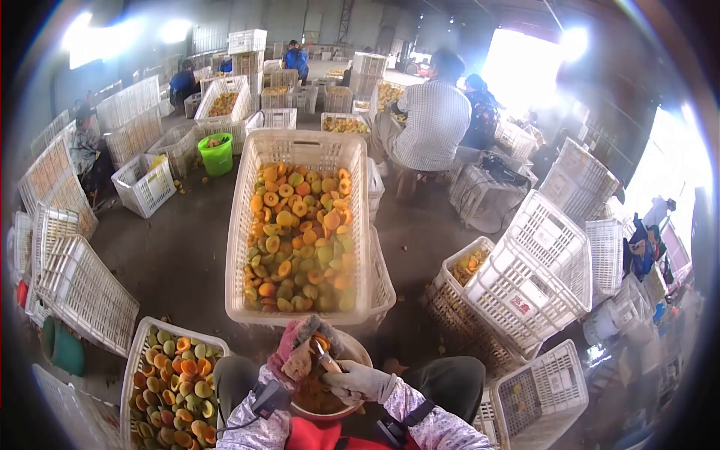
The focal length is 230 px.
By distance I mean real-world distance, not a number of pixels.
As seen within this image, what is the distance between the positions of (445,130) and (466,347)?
39.72 inches

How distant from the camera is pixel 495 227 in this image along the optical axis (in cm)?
134.5

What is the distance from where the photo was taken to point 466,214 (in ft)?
4.39

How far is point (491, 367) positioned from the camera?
0.68 meters

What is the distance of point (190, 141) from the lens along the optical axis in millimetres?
1315

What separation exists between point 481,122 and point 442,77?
0.86 metres

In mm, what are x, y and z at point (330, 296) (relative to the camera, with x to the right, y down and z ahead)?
(-79, 163, 625)

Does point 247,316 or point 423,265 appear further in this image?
point 423,265

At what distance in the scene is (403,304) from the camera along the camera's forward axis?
97.5 cm

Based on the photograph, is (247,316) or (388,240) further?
(388,240)

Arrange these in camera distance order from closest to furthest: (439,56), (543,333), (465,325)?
(543,333) < (465,325) < (439,56)

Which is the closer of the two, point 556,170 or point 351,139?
point 351,139

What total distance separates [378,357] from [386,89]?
179.3 centimetres

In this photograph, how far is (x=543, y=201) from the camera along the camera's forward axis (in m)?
0.72

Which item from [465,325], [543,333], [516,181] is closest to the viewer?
[543,333]

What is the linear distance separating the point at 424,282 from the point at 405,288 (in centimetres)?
8.9

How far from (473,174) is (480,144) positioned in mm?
545

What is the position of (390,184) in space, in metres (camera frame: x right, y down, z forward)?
(0.220, -0.361, 1.553)

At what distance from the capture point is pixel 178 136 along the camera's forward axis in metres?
1.37

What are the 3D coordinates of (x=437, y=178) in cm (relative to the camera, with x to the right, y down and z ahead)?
(59.6, -44.6, 164.5)

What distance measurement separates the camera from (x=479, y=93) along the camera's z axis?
1.55 meters

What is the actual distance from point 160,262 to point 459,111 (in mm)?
1709

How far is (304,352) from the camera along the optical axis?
1.121 feet
